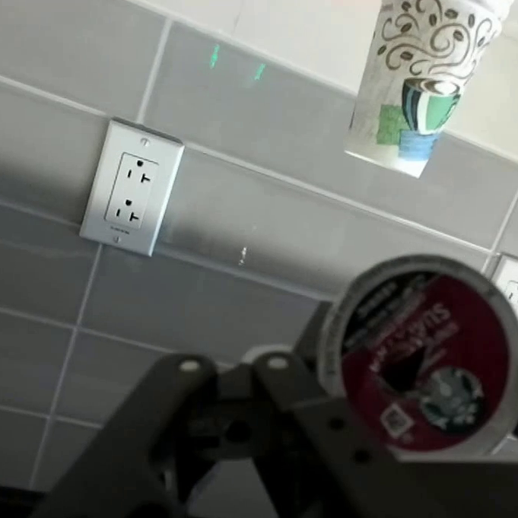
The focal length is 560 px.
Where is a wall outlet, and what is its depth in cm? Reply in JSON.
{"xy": [131, 187], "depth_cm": 52.6}
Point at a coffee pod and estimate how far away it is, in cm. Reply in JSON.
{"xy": [457, 335], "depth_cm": 13.6}
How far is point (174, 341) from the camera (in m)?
0.580
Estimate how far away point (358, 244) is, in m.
0.592
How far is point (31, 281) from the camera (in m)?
0.535
